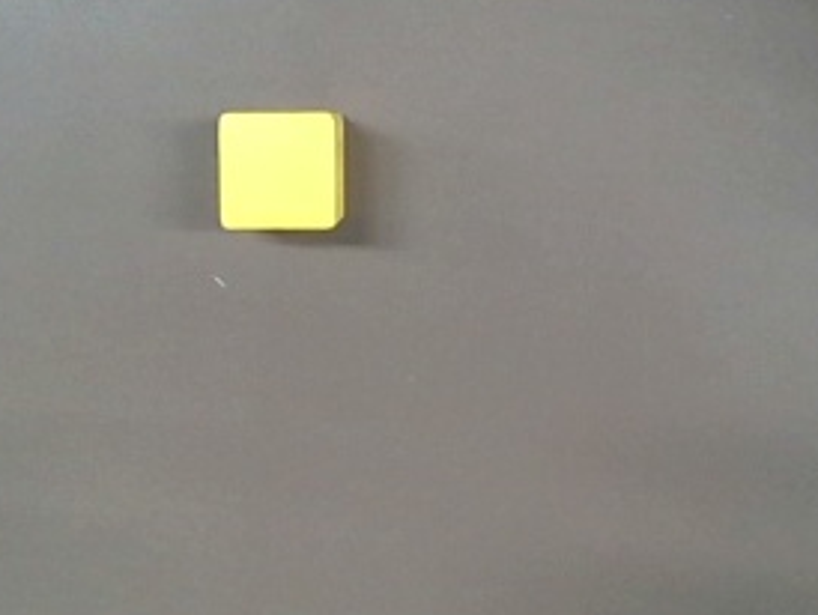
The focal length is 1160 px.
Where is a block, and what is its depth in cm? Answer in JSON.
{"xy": [282, 171], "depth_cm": 48.8}
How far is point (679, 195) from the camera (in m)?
0.531
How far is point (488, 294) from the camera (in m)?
0.542
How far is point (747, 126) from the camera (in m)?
0.525
